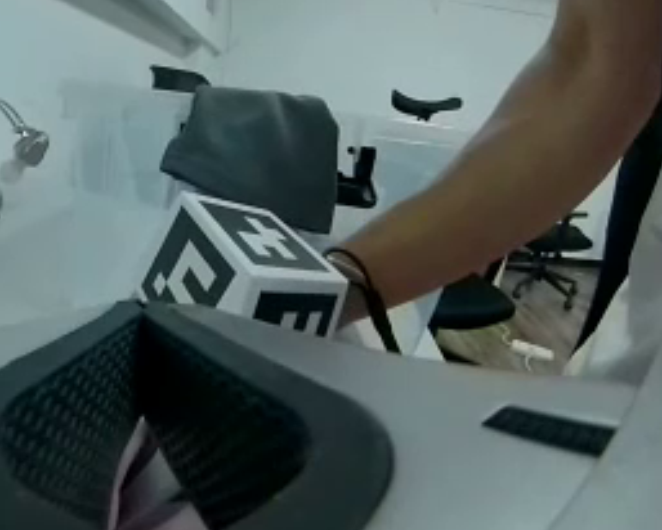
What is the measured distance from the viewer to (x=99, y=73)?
1.12 meters

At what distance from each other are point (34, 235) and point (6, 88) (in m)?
0.47

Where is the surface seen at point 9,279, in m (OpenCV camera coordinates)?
(-0.443, 0.056, 0.452)

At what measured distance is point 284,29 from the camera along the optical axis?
104.97 inches

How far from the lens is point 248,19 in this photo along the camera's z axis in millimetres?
2598

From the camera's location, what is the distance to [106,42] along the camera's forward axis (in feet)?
3.65

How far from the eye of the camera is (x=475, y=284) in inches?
68.69

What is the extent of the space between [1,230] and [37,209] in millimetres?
159

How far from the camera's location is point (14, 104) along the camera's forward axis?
0.72 metres

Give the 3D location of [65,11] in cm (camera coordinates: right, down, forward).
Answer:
(-73.8, -73.7, 80.0)

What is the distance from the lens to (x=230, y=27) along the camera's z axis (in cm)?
259.9

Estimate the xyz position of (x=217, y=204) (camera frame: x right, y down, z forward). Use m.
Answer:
(-0.050, -0.026, 0.179)

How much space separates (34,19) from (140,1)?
72.6 centimetres

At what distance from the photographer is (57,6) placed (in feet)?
2.48

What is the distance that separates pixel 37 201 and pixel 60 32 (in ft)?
1.88

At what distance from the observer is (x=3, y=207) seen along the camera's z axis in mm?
629
